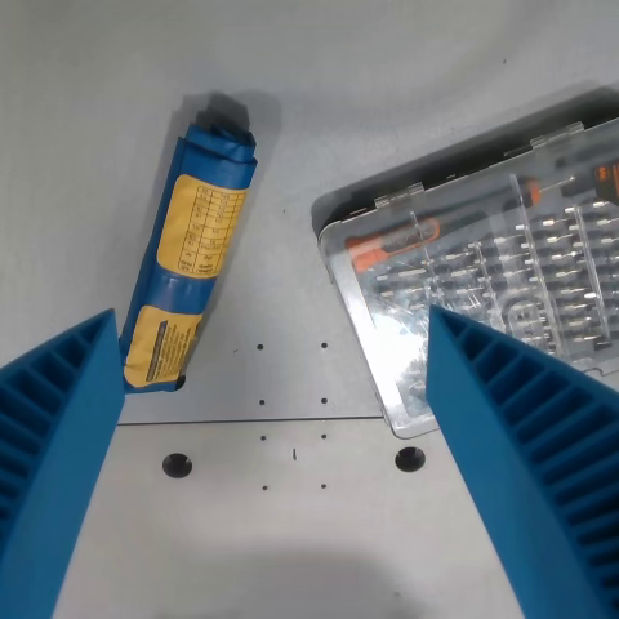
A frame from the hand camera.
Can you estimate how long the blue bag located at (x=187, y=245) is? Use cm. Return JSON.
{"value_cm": 15.1}
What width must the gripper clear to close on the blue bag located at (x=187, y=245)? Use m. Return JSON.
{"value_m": 0.038}
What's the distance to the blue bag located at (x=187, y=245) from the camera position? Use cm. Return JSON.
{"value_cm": 37.9}
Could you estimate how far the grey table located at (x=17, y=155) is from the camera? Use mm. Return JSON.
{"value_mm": 390}
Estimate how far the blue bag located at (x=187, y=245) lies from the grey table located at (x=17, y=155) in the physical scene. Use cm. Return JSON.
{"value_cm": 9.8}
